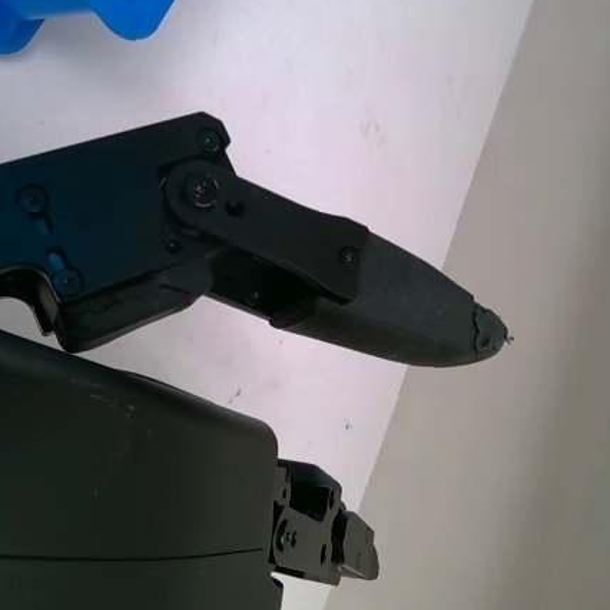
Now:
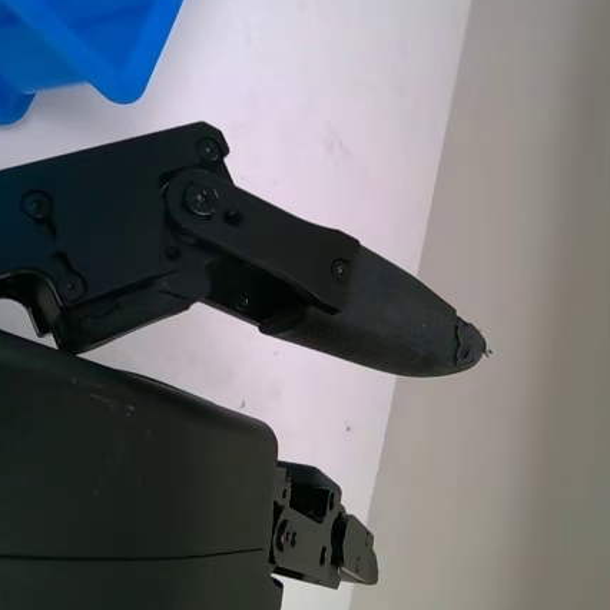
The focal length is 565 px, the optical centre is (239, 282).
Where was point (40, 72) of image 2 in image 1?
out of view
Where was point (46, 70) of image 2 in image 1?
out of view
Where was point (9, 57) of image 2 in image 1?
out of view
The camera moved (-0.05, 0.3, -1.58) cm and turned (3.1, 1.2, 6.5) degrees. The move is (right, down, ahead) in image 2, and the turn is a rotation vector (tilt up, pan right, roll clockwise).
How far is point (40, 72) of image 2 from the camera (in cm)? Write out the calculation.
Match in image 1: out of view, so can't triangulate
Depth by eye ≈ 11.4 cm
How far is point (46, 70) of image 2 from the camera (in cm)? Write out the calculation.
Match in image 1: out of view, so can't triangulate
Depth by eye ≈ 11.2 cm
